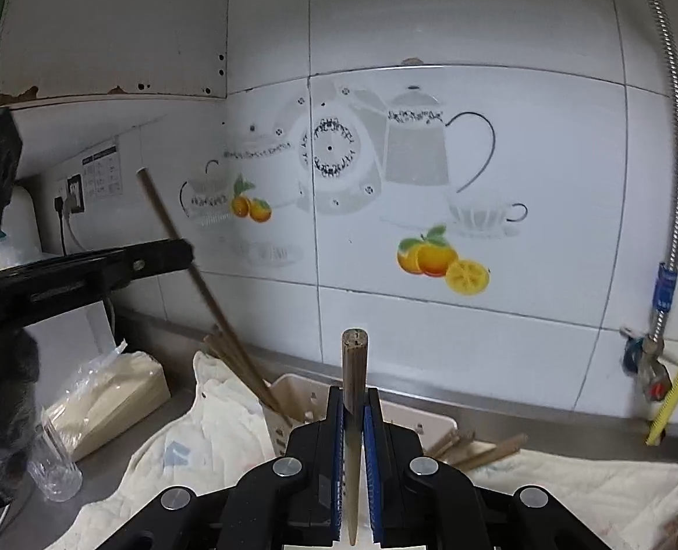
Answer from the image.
Estimate how far from the lens the patterned white cloth at <210, 436> is.
About 18.1 in.
Along the viewing direction, how far away is the surface at <291, 202>?
About 16.4 in.
Range to the surface at <467, 287>?
About 14.0 in.
Can you tell me whether the holder at <300, 393> or the bagged packet at <117, 402> is closer to the camera?
The holder.
please estimate depth for the surface at <529, 301>
About 12.9 in.
From where this photo was taken, how far away is the surface at <221, 170>?
About 17.6 in.
Tell me how far it is between the patterned white cloth at <210, 436> and the surface at <297, 239>.
About 12.1 in.
For this image, determine the depth of the surface at <297, 239>.
About 17.0 in.
